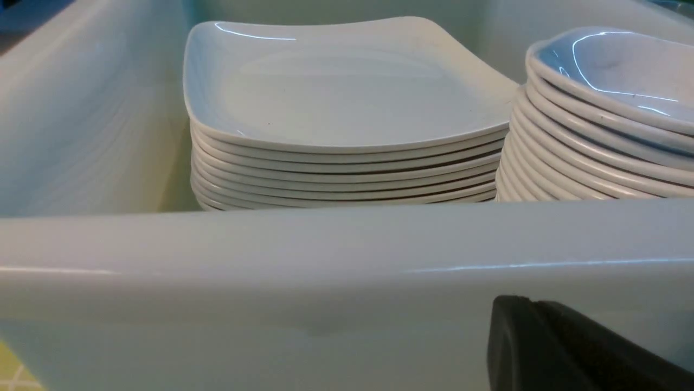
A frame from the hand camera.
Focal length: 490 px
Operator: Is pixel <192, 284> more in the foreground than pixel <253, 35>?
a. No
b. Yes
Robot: b
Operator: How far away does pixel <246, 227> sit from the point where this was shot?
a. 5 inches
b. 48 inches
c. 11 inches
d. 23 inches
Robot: a
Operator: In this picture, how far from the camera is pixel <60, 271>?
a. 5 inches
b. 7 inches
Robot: a
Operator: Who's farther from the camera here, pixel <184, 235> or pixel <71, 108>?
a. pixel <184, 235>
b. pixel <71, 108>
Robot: b
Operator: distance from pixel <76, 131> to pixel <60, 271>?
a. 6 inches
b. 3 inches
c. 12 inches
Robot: a
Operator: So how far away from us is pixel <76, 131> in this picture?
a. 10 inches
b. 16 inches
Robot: a
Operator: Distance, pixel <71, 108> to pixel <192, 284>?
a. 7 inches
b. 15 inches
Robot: a
